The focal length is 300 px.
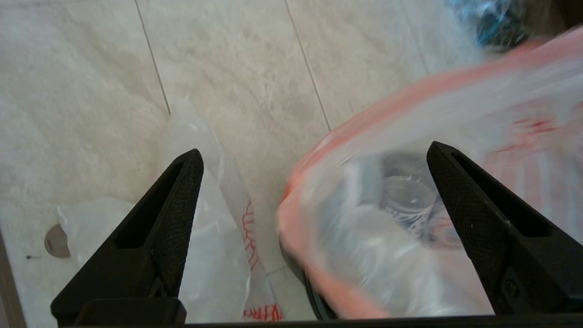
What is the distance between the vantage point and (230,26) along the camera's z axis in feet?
2.029

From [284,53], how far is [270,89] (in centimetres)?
9.2

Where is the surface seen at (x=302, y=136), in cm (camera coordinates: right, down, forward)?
(2.3, -6.9, 63.3)

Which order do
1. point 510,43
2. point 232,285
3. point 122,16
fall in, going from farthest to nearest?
point 510,43 > point 122,16 > point 232,285

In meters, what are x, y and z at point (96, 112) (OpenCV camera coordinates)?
(-0.351, -0.102, 0.532)

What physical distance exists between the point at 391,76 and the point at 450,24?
0.829 feet

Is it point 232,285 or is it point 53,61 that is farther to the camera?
point 53,61

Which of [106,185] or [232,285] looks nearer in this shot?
[232,285]

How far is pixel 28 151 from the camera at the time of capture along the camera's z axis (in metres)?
0.490

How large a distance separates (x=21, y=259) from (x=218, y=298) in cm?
34.6

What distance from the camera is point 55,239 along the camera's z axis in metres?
0.475

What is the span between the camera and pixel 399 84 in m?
0.703

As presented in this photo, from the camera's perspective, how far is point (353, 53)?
2.267ft

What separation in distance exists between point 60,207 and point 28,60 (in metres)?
0.266

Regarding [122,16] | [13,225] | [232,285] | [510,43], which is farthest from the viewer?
[510,43]

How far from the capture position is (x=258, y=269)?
55.9cm

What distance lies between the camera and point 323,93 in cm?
65.9

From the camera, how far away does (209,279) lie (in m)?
0.347

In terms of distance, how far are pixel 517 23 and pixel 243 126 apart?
0.728m

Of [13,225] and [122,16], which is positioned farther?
[122,16]

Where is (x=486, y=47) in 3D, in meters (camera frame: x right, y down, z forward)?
(0.520, -0.325, 0.784)

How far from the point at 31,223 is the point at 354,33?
730 millimetres

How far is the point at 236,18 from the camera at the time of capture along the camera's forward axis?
62.2 centimetres
